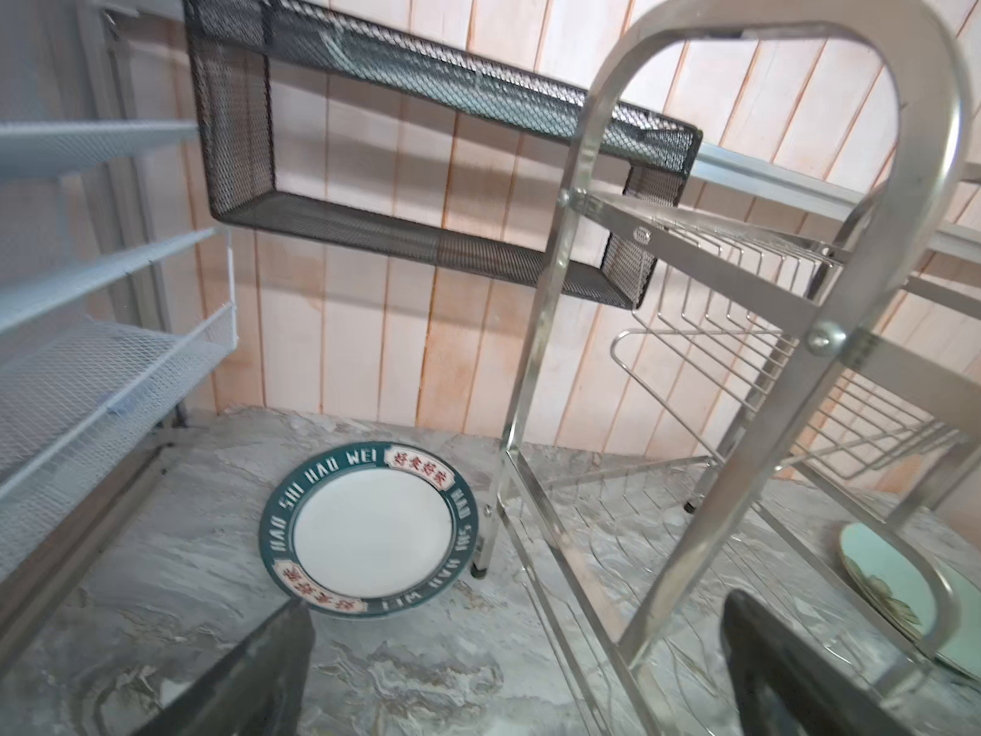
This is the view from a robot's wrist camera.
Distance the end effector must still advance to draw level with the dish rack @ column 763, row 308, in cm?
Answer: 8.1 centimetres from the fingertips.
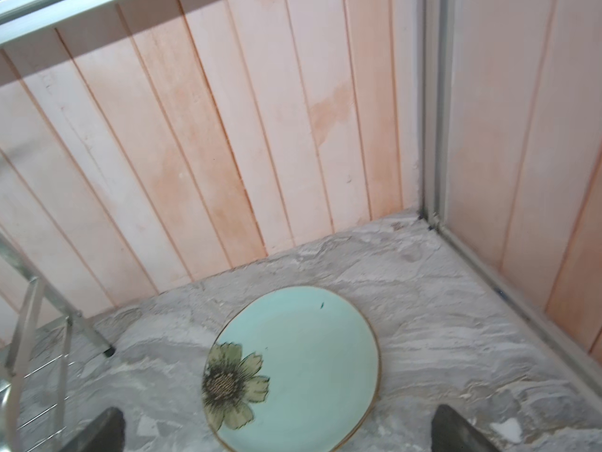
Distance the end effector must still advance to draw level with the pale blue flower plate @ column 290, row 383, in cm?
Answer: 19.1 centimetres from the fingertips.
